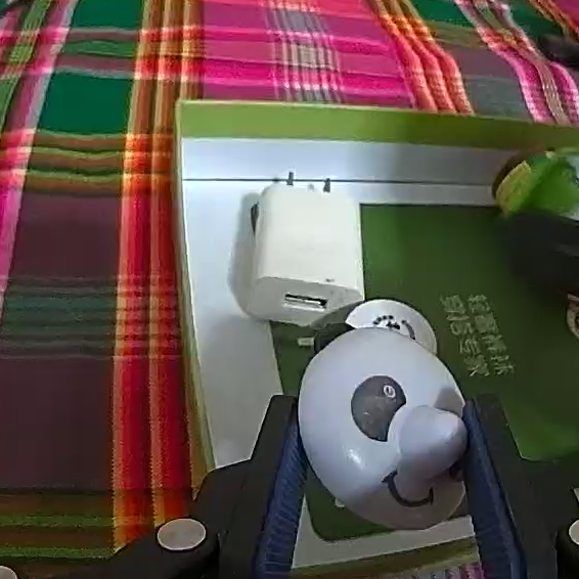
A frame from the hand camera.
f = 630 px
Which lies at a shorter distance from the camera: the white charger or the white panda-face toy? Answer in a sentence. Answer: Comparing how far the white charger and the white panda-face toy are from the camera, the nearer is the white panda-face toy.
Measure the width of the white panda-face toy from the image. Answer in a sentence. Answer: From the image, the width of the white panda-face toy is estimated at 2.9 cm.
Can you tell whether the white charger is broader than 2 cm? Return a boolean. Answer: true
